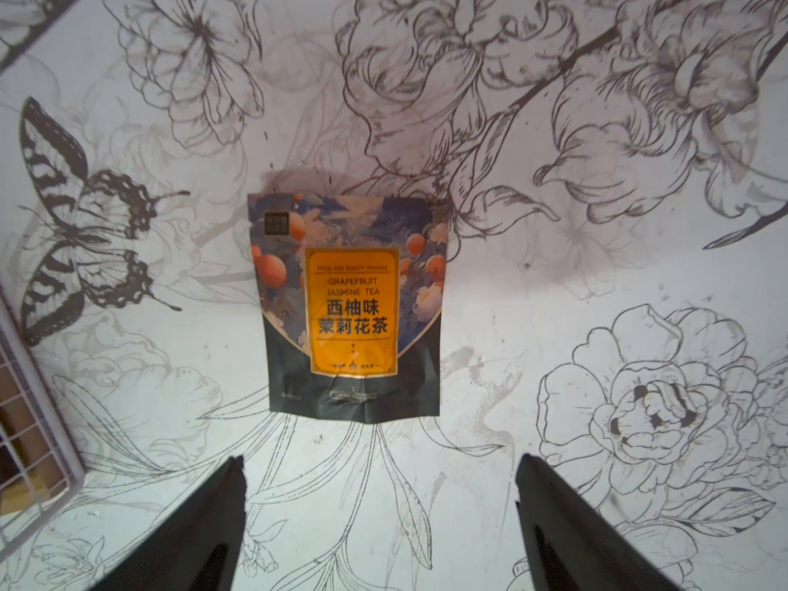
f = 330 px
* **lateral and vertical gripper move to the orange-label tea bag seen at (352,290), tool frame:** 13mm left, then 27mm up
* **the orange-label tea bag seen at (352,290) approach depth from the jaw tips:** 59mm
